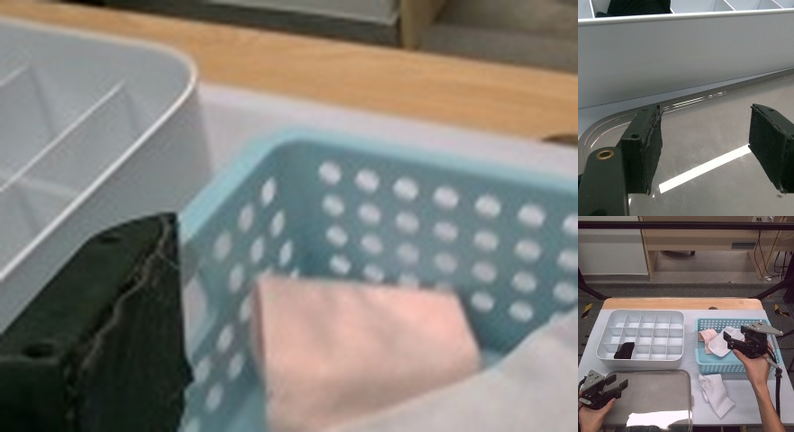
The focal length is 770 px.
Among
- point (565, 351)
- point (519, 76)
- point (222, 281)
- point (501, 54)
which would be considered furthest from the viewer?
point (501, 54)

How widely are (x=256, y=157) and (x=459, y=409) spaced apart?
11.2 cm

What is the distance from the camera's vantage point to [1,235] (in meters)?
0.333

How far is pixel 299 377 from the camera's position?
255mm

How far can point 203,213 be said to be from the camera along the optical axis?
0.257 m

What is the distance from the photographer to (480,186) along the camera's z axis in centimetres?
25.5

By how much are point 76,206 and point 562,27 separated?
5.065ft

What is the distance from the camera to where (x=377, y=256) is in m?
0.300

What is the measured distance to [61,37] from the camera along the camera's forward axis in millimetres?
384

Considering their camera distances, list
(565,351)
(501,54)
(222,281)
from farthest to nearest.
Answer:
(501,54) > (222,281) > (565,351)

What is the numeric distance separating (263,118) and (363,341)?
204 millimetres

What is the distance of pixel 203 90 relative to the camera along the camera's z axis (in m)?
0.474

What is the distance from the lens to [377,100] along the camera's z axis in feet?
1.553

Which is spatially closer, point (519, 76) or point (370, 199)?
point (370, 199)

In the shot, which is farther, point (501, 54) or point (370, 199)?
point (501, 54)

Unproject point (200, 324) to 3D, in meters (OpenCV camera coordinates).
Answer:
(-0.029, 0.036, 0.261)

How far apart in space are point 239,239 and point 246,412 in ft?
0.225

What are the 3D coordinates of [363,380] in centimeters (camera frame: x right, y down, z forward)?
(2.6, 5.6, 25.9)

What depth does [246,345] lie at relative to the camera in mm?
287

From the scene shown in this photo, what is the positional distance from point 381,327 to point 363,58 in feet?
0.906

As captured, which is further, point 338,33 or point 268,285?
point 338,33

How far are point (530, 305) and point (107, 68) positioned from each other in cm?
22.8

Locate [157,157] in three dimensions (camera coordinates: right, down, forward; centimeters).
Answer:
(-5.1, -2.3, 31.4)
